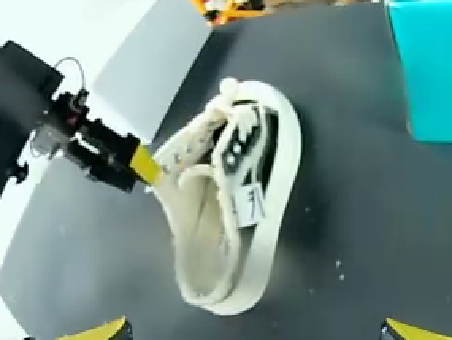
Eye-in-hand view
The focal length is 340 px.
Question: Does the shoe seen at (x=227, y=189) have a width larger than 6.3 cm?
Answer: yes

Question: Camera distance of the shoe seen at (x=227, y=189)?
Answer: 28.4 cm

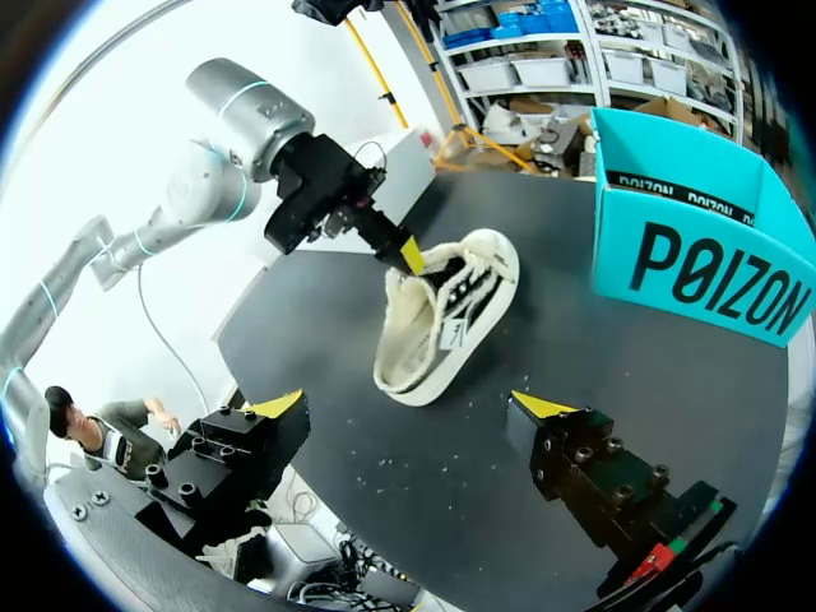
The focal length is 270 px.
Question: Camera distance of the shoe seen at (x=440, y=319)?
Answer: 26.2 cm

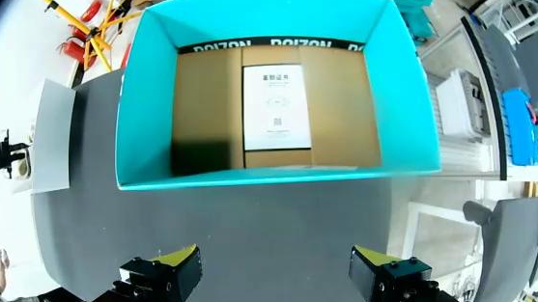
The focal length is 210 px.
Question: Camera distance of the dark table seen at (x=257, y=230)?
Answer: 34.9 cm

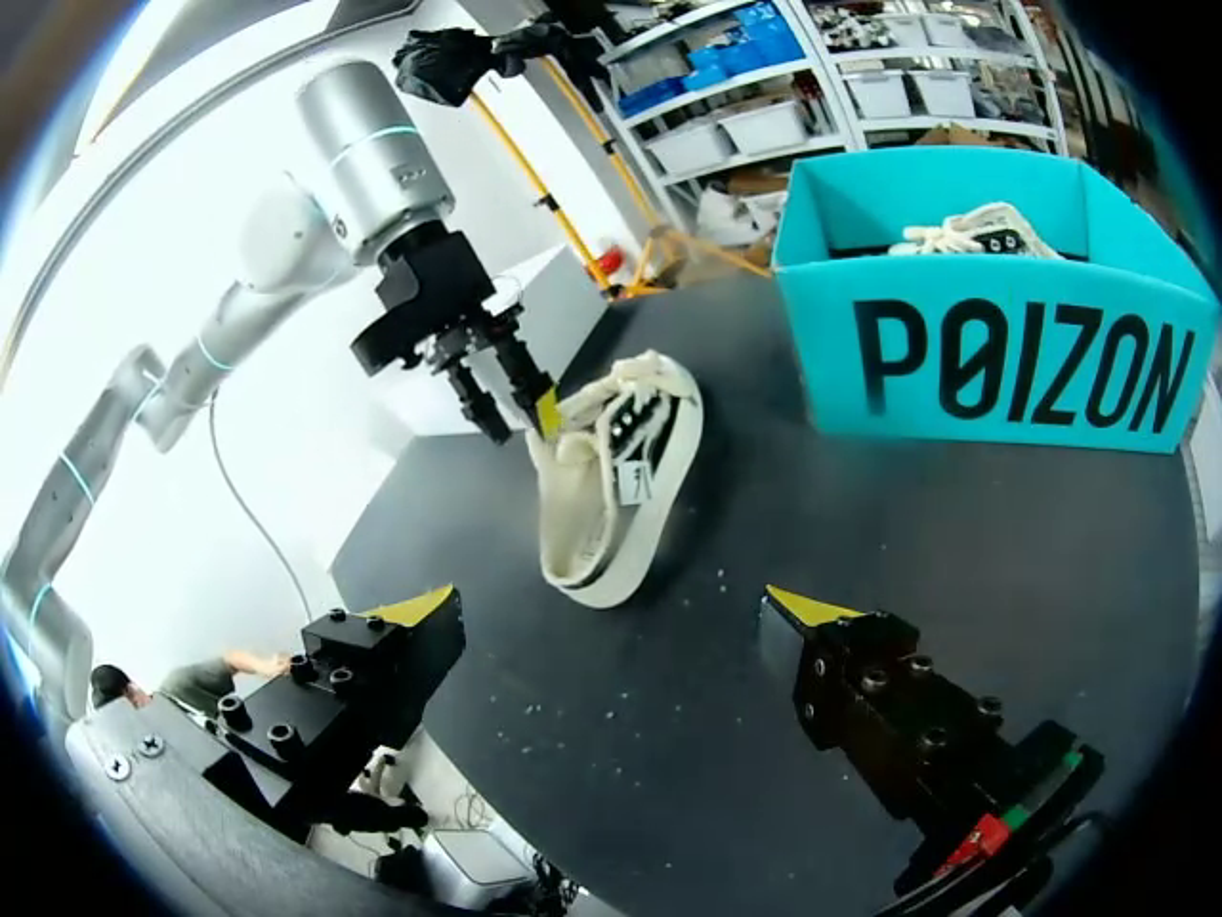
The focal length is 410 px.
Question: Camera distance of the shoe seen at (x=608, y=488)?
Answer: 30.3 cm

